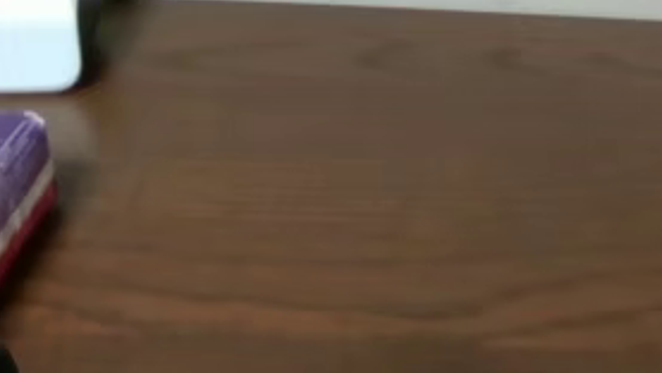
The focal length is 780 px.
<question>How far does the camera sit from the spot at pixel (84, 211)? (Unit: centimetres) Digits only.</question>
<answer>39.8</answer>
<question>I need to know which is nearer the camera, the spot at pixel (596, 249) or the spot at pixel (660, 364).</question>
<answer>spot at pixel (660, 364)</answer>
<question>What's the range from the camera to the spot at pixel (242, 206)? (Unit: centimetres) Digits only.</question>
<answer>40.0</answer>
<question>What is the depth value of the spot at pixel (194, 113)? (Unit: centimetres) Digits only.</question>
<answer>47.5</answer>
